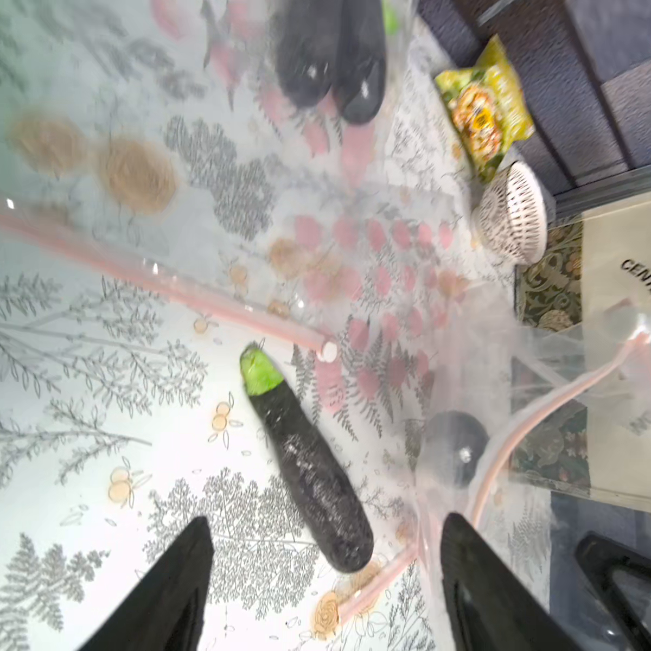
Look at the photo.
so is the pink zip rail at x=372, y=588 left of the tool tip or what nope
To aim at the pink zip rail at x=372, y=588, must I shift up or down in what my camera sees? down
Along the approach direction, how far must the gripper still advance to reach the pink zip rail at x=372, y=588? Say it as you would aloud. eleven centimetres
